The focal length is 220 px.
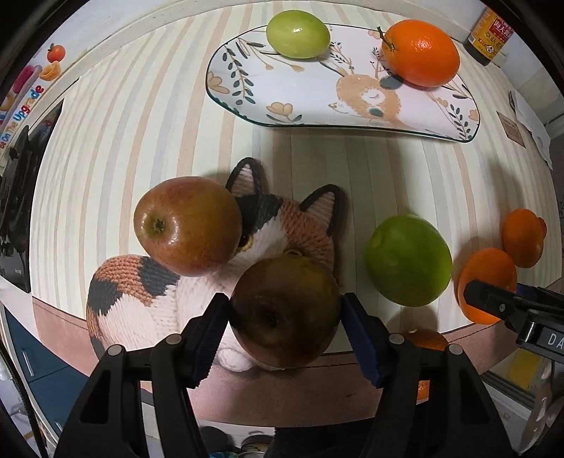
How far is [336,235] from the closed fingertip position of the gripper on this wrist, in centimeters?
5.7

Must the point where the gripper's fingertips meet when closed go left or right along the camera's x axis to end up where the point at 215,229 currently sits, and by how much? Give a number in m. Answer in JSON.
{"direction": "left", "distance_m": 0.035}

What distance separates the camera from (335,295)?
0.336 ft

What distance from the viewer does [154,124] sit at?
16.6 centimetres

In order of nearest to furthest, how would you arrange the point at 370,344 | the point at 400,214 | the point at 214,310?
the point at 370,344 < the point at 214,310 < the point at 400,214

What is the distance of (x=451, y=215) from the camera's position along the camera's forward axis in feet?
0.483

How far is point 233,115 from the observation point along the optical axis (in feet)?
0.530

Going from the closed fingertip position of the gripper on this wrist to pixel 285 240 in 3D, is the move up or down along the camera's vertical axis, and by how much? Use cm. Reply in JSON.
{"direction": "up", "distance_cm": 3.4}

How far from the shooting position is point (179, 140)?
6.38 inches

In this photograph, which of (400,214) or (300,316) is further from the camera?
(400,214)

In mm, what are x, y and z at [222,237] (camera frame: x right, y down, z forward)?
(-32, -1, 112)

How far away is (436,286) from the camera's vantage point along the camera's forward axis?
0.102 m

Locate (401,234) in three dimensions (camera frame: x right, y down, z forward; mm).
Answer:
(64, -3, 106)

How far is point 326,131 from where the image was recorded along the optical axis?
0.515 ft

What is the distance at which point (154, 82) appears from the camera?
0.172m

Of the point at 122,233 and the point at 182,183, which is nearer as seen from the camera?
the point at 182,183

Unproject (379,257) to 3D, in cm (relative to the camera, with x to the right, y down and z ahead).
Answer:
(5.3, 1.0, 11.2)

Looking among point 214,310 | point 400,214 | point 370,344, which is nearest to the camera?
point 370,344

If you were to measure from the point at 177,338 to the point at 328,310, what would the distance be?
0.219ft

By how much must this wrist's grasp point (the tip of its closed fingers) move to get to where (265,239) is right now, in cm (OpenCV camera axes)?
(-1.2, -3.5, 2.1)

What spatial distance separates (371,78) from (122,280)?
0.299 m

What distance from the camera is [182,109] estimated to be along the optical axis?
16.5cm

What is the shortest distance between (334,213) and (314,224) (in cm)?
1.7

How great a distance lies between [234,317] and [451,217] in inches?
7.33

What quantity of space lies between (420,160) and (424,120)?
0.143ft

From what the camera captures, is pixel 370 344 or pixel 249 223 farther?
pixel 249 223

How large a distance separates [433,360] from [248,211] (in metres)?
0.143
